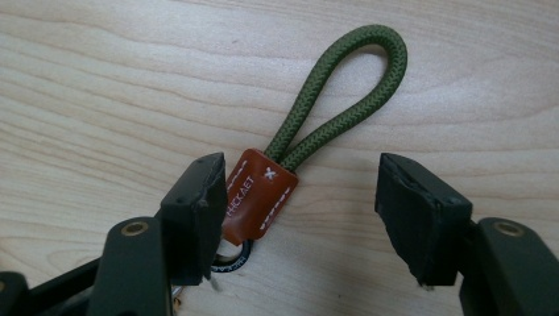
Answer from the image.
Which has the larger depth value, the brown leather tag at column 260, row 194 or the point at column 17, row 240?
The point at column 17, row 240
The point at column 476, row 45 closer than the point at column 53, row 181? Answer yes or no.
Yes
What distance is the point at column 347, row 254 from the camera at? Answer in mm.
About 122 mm
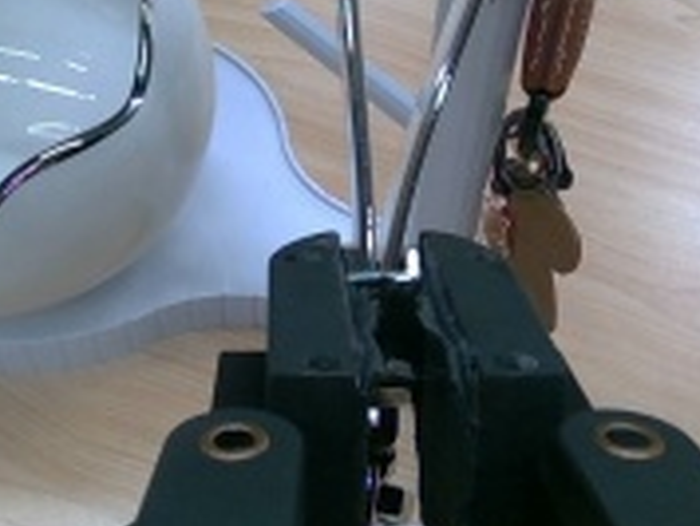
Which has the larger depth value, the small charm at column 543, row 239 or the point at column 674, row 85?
The point at column 674, row 85
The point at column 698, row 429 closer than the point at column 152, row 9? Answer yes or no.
No
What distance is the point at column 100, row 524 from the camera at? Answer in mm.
About 232 mm
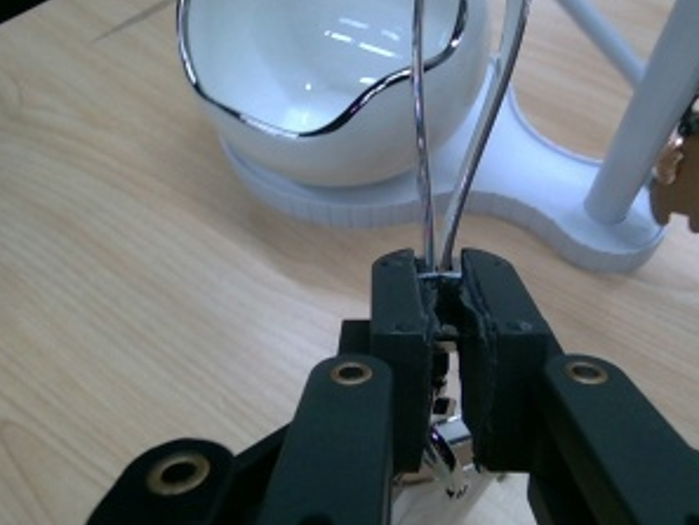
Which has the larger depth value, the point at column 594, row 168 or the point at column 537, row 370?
The point at column 594, row 168
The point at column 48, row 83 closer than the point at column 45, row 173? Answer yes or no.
No
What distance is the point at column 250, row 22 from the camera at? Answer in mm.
About 263 mm
